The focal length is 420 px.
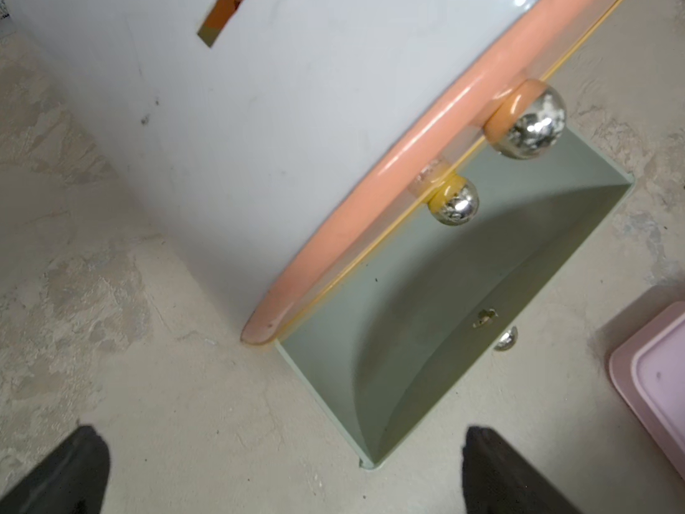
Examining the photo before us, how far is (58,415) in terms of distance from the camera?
29.4 centimetres

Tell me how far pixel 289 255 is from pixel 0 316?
31.8cm

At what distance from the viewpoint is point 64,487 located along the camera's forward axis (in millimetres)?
76

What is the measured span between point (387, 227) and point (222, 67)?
0.07 metres

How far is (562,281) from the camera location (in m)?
0.35

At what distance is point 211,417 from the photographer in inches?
12.07

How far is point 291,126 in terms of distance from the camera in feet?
0.33

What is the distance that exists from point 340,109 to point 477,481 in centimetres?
8.3

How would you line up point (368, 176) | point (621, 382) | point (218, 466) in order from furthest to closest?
point (621, 382)
point (218, 466)
point (368, 176)

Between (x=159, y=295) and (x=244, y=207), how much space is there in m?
0.24

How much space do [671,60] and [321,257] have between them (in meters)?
0.44

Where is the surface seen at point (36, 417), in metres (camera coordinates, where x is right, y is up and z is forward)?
(-0.226, -0.110, 0.292)

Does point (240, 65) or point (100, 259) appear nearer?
point (240, 65)

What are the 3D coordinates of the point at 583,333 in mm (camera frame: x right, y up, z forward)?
(176, -50, 345)

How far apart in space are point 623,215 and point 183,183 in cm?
36.3

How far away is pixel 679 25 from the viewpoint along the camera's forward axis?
1.304ft

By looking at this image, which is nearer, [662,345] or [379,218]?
[379,218]

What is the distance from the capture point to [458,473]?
32.0 centimetres

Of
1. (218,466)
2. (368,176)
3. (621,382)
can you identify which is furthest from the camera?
(621,382)

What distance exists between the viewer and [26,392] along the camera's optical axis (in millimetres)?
294

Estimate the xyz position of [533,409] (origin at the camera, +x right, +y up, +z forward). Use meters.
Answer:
(0.133, -0.099, 0.333)

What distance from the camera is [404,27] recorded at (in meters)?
0.09
